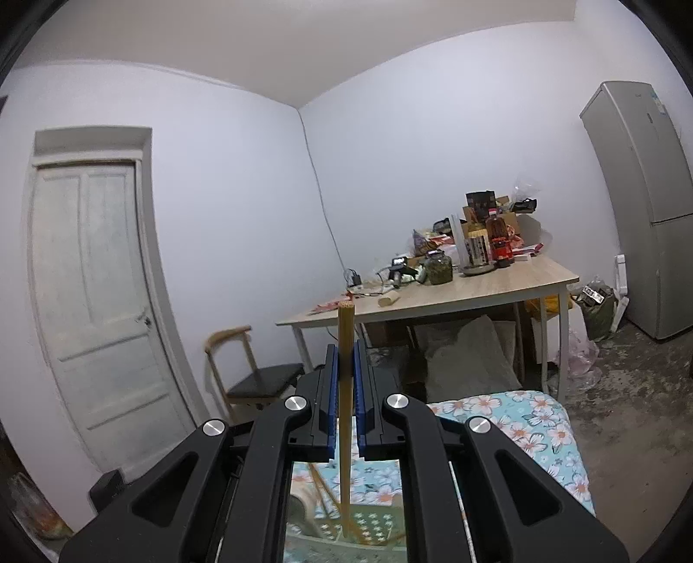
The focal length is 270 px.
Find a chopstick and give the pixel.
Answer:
(345, 416)

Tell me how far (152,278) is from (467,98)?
2662 millimetres

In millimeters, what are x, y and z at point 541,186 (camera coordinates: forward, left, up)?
(1495, -1489, 748)

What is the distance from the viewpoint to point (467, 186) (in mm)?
1808

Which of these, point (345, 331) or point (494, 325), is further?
point (494, 325)

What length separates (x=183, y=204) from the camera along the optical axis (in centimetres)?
136.5

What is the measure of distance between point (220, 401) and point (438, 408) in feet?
4.24

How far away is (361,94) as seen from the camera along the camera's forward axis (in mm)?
2106

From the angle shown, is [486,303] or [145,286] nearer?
[486,303]

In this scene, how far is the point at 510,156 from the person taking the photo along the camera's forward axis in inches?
61.68

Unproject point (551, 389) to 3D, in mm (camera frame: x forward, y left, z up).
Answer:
(1012, -1100, -549)

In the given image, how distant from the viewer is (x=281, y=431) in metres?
0.07

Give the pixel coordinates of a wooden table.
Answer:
(454, 294)

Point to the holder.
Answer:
(368, 523)

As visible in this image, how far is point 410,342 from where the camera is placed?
1.64m

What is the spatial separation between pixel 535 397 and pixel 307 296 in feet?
6.03

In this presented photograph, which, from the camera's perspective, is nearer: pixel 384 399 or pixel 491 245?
pixel 384 399

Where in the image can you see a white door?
(95,294)

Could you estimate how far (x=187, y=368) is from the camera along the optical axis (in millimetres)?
1265

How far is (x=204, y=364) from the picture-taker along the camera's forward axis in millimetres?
1316

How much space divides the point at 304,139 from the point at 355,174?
2.580 feet
